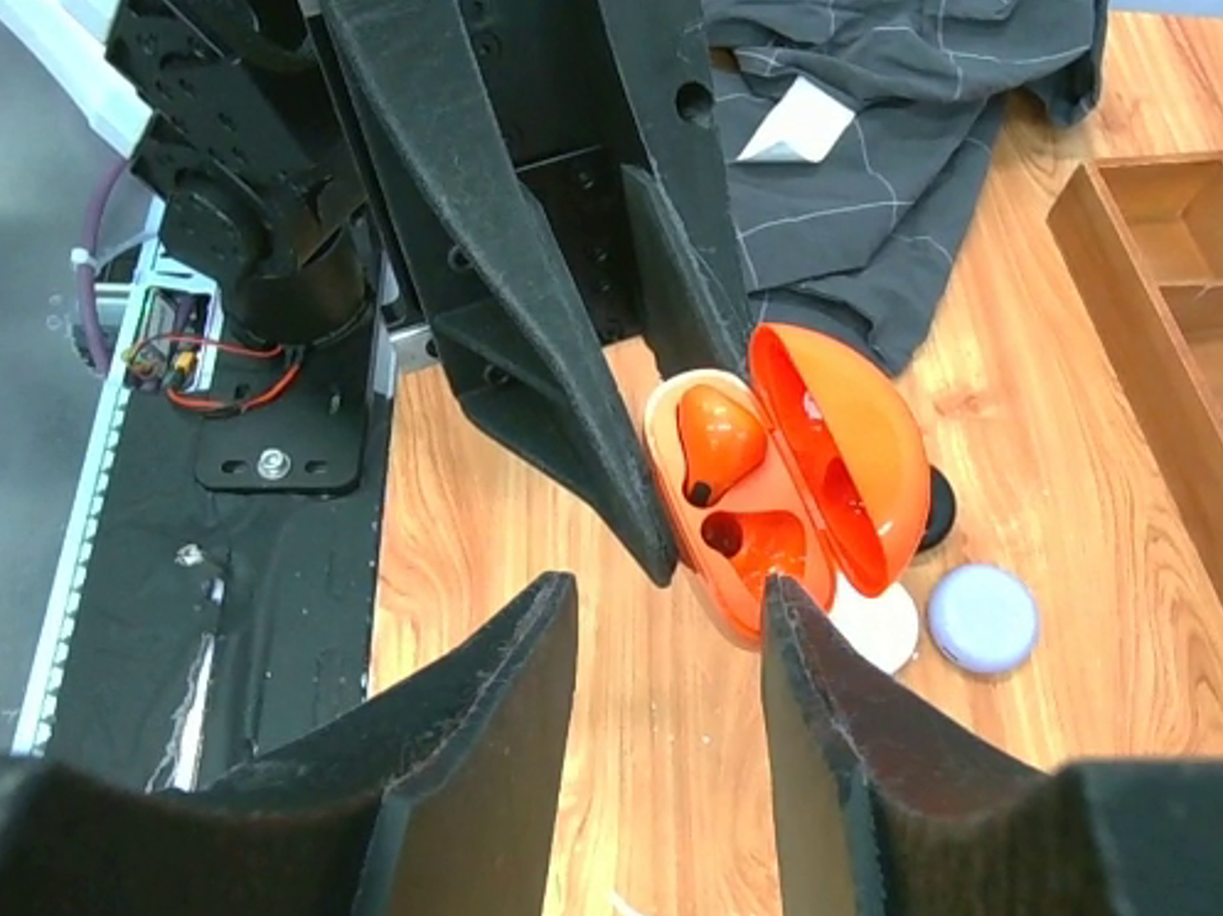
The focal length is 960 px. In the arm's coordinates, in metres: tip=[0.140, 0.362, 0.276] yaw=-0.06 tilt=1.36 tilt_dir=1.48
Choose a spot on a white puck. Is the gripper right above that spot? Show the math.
White puck: pixel (869, 624)
Where the gripper would land: (591, 833)
Error right in the image ≈ 0.113 m
Error up in the image ≈ 0.085 m
Image right, in the arm's axes = (cos(yaw), sin(yaw)) = (cos(-0.06), sin(-0.06)) = (0.998, -0.060)
Image up, in the arm's axes = (-sin(yaw), cos(yaw)) = (0.060, 0.998)
Move = error right × image right + error up × image up = 0.113 × (0.998, -0.060) + 0.085 × (0.060, 0.998) = (0.118, 0.078) m
New position = tip + move = (0.140, 0.362) + (0.118, 0.078) = (0.258, 0.440) m
Length of the move = √(0.118² + 0.078²) = 0.141 m
Lined up (within 0.02 m)? 0.141 ≥ 0.02, so no
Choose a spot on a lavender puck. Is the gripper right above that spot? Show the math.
Lavender puck: pixel (985, 619)
Where the gripper would land: (591, 833)
Error right in the image ≈ 0.166 m
Error up in the image ≈ 0.089 m
Image right, in the arm's axes = (cos(yaw), sin(yaw)) = (cos(-0.06), sin(-0.06)) = (0.998, -0.060)
Image up, in the arm's axes = (-sin(yaw), cos(yaw)) = (0.060, 0.998)
Move = error right × image right + error up × image up = 0.166 × (0.998, -0.060) + 0.089 × (0.060, 0.998) = (0.171, 0.079) m
New position = tip + move = (0.140, 0.362) + (0.171, 0.079) = (0.311, 0.441) m
Length of the move = √(0.171² + 0.079²) = 0.188 m
Lined up (within 0.02 m)? 0.188 ≥ 0.02, so no
